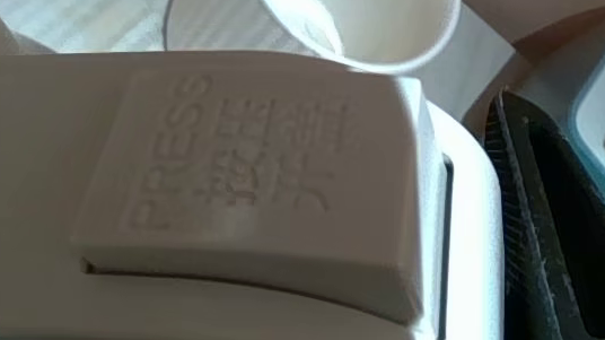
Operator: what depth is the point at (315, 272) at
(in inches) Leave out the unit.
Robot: 2.4
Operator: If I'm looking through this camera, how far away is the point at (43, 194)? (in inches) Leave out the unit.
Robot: 2.8
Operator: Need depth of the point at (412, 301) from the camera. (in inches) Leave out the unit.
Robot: 2.4
